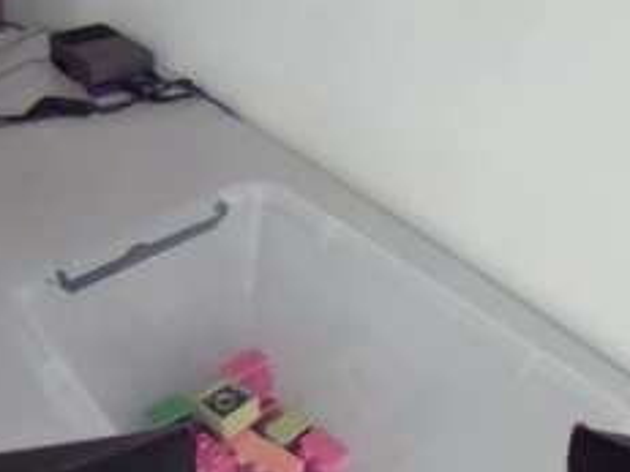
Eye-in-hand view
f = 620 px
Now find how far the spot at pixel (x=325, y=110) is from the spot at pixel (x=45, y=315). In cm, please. 51.0 cm.
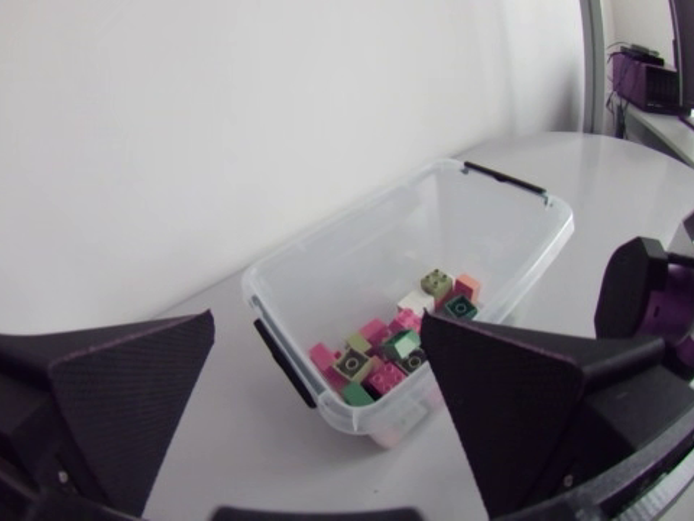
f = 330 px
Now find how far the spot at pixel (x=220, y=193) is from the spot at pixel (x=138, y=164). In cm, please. 15.4 cm.
